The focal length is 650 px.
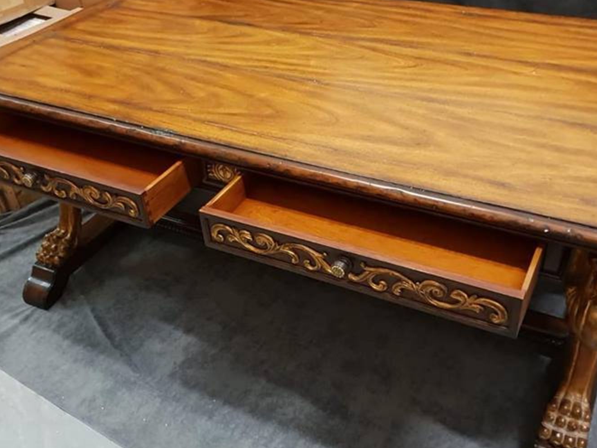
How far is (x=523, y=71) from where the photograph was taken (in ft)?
3.39

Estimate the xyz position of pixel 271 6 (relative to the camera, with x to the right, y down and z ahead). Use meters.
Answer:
(-0.05, -0.44, 1.33)

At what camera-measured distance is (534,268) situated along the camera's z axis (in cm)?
76

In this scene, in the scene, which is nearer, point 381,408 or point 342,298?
point 381,408

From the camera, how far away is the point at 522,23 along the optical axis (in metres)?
1.19

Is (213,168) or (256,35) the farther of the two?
(256,35)

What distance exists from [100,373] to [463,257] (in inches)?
31.4

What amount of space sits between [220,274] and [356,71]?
649 mm

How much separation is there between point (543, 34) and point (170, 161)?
2.24ft

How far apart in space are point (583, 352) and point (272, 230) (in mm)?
518

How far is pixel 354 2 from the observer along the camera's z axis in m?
1.33

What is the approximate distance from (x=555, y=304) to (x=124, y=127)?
0.97 meters

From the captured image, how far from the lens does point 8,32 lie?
5.73 ft

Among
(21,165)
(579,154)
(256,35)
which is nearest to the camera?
(579,154)

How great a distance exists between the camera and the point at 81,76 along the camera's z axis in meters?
1.12

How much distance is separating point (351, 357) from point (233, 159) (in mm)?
569

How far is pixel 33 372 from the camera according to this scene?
131 cm

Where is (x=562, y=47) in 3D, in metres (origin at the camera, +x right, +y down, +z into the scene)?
(0.44, -0.30, 1.09)

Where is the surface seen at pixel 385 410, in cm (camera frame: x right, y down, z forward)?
(16, 34, 119)

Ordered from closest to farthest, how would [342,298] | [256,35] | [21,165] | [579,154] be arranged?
[579,154]
[21,165]
[256,35]
[342,298]

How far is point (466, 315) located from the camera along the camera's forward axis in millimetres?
772

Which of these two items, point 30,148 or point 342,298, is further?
point 342,298

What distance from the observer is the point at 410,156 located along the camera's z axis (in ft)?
2.84
